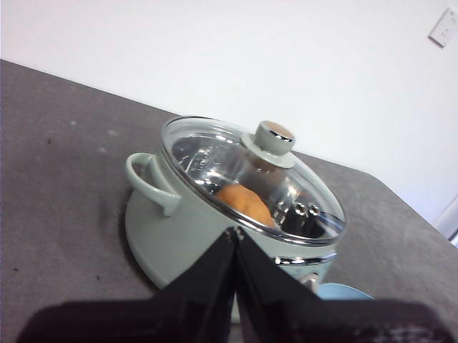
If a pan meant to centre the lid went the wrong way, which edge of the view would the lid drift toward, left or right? right
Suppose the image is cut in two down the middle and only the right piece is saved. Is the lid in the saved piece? yes
